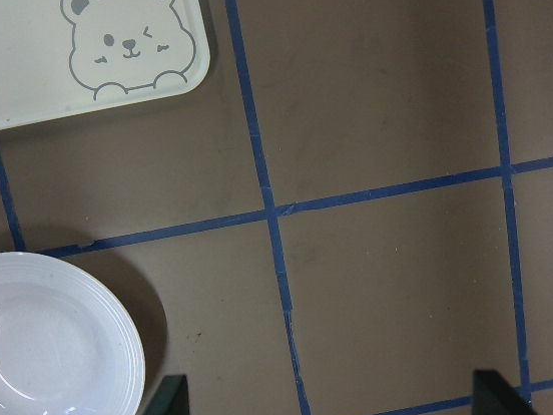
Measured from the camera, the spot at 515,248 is 46.9 cm away.
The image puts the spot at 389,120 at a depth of 44.8 cm.
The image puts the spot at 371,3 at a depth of 43.2 cm.
